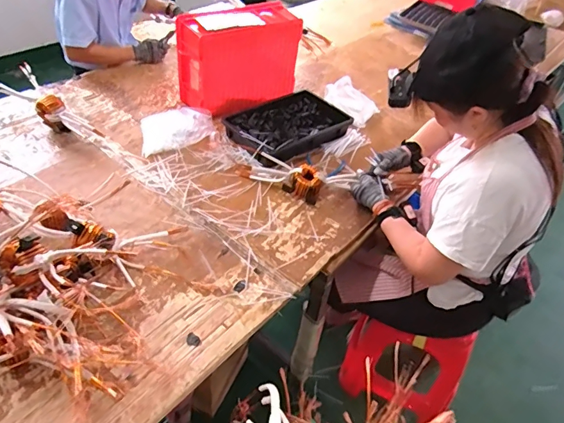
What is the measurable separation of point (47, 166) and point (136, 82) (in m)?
0.549

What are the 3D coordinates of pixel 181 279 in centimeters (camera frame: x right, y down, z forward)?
(-22.3, 15.1, 94.7)

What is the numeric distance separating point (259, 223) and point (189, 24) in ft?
2.139

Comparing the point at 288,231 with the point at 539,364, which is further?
the point at 539,364

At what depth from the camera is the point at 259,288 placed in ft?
3.087

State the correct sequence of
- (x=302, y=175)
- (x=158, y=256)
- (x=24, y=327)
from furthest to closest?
(x=302, y=175), (x=158, y=256), (x=24, y=327)

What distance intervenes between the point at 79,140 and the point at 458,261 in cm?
108.6

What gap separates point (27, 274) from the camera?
78.2 centimetres

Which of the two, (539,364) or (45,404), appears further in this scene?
(539,364)

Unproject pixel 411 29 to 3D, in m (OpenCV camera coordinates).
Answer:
(0.695, -0.977, 2.291)

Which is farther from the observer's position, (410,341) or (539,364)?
(539,364)

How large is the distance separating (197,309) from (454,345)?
82.2 cm

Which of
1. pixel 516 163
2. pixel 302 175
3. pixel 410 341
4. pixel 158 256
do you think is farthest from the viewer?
pixel 410 341

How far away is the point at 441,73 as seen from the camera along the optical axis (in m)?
0.818

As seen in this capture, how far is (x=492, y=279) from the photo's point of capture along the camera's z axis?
104.1 centimetres

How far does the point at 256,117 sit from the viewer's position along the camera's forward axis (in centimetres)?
138.2

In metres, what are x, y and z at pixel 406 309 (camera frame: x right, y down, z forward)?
(0.336, 0.263, 1.160)

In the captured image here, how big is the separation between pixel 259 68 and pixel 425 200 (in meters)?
0.703

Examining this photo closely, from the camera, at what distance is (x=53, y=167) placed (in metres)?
1.184

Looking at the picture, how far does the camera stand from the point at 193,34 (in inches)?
50.91

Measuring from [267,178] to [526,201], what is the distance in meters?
0.638

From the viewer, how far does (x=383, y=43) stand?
6.630 ft

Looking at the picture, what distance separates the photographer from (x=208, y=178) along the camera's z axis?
120.8 cm
